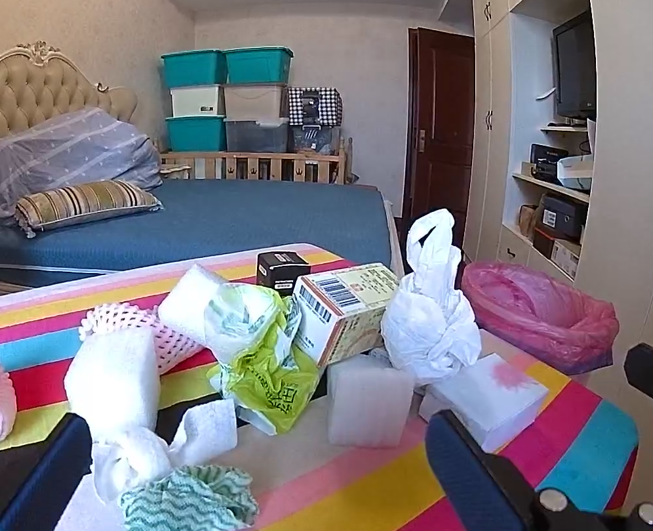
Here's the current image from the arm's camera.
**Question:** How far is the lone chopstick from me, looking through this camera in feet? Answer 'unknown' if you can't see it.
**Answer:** unknown

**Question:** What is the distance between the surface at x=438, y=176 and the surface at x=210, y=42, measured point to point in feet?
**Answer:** It's about 9.6 feet.

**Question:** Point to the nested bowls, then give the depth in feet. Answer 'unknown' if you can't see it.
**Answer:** unknown

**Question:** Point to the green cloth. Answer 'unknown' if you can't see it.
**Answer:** x=189, y=505

